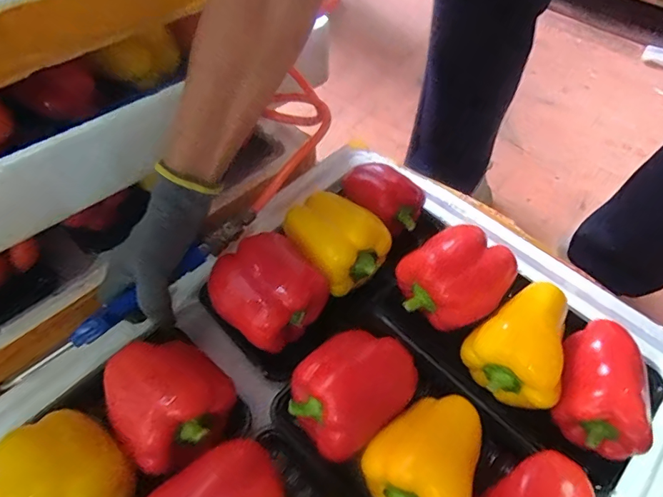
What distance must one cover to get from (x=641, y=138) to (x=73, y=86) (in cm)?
103.3

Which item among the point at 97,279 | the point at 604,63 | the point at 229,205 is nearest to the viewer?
the point at 97,279

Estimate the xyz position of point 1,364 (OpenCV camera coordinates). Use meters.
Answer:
(-0.291, 0.103, 0.407)

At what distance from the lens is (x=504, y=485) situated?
31.3 centimetres

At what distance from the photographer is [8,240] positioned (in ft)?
1.203

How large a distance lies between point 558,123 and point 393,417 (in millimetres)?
853

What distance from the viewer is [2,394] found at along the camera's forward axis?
0.384m

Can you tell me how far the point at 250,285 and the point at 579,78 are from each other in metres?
1.021

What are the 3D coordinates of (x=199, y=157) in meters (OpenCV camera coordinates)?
(-0.107, -0.075, 0.369)

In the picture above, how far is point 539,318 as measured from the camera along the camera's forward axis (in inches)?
14.30

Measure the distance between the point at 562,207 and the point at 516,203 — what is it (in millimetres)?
86

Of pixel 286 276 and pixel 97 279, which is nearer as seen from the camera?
pixel 286 276

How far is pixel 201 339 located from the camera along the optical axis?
1.426 ft

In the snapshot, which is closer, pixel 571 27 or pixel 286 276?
pixel 286 276

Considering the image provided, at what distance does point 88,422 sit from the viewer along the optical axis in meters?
0.337

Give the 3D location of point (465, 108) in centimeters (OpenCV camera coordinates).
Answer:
(18.5, -19.2, 59.9)

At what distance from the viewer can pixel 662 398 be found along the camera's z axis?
376 millimetres

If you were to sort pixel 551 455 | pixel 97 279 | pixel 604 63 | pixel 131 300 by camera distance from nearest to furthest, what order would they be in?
pixel 551 455 → pixel 131 300 → pixel 97 279 → pixel 604 63

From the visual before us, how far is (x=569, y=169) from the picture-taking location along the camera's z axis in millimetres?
871

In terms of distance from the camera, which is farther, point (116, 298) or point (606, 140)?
point (606, 140)

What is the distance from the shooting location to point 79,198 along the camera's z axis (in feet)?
1.283

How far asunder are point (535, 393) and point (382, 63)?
911mm

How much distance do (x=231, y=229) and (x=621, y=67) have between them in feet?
3.572
